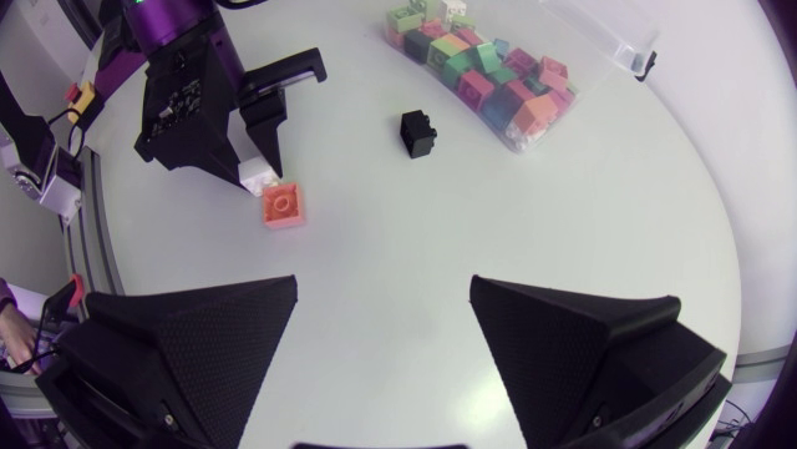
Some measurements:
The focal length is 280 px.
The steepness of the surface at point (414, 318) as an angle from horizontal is 0°.
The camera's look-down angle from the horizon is 73°.
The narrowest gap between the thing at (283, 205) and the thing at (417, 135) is 10.2 cm.
